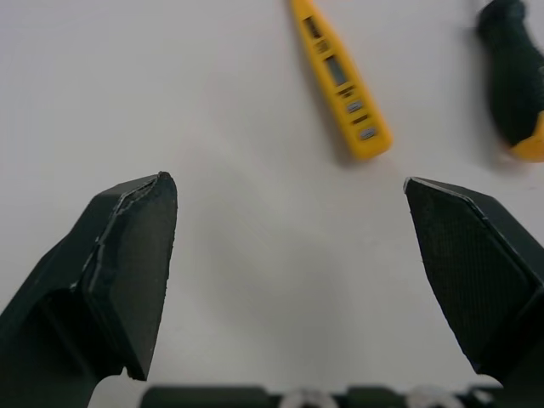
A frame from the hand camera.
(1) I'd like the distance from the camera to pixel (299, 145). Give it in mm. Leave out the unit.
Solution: 159
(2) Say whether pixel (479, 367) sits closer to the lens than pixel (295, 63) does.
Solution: Yep
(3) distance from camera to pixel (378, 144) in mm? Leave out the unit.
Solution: 148
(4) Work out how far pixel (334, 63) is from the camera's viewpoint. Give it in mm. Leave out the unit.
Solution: 170
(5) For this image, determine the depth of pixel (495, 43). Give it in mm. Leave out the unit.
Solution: 176
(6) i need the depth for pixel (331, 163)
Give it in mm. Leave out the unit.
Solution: 154
